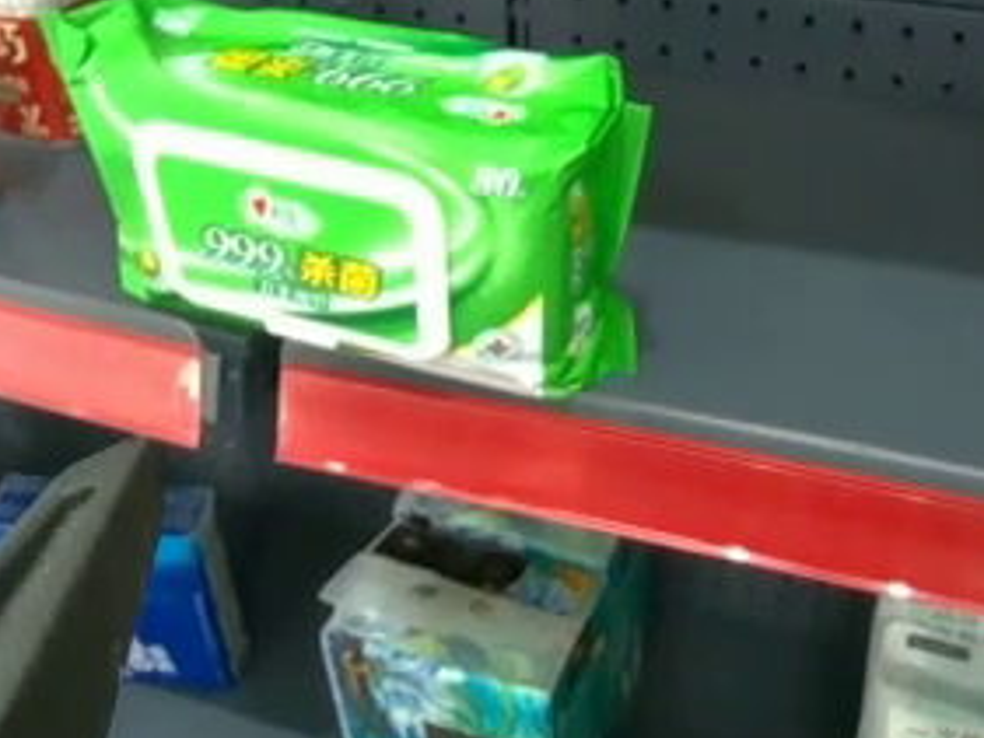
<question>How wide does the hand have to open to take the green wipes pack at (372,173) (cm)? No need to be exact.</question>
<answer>11</answer>
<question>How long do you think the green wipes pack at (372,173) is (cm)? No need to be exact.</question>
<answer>18</answer>
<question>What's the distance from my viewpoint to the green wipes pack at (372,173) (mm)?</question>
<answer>359</answer>
